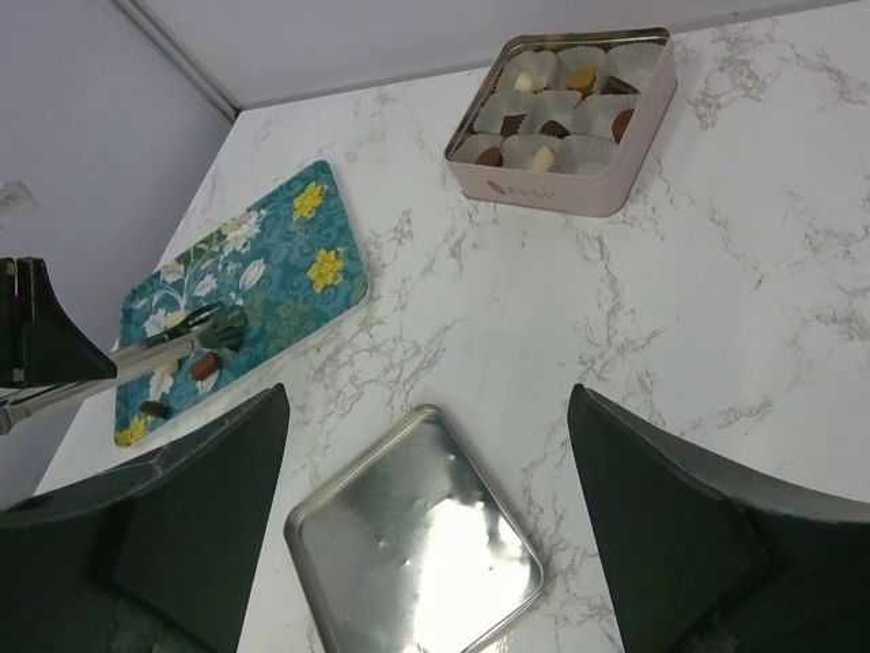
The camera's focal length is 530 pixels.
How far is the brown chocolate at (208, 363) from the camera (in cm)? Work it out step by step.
Actual size ≈ 4.0 cm
Edges: (191, 376), (219, 356)
Apparent size = √((219 − 191)² + (376 − 356)²) = 34 px
Distance from the camera = focal length × actual size / apparent size = 530 × 4.0 / 34 = 62.4 cm
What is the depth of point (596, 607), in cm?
35.9
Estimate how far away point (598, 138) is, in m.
0.501
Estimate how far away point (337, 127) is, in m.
0.758
